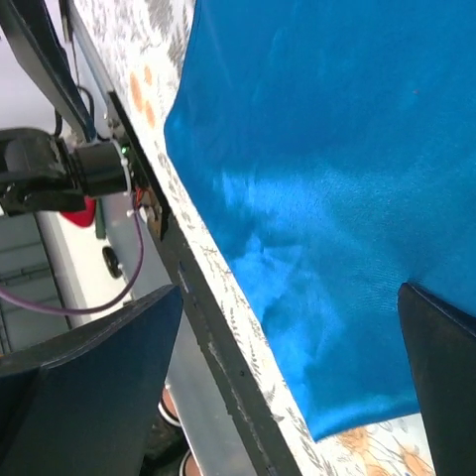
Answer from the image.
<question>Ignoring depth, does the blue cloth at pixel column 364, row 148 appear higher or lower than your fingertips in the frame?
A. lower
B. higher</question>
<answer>B.</answer>
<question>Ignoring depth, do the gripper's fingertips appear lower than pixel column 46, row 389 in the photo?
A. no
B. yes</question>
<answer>A.</answer>
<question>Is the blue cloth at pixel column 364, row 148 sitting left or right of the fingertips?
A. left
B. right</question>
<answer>B.</answer>
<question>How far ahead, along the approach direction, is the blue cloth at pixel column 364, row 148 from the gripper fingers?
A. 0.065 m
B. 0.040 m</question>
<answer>B.</answer>
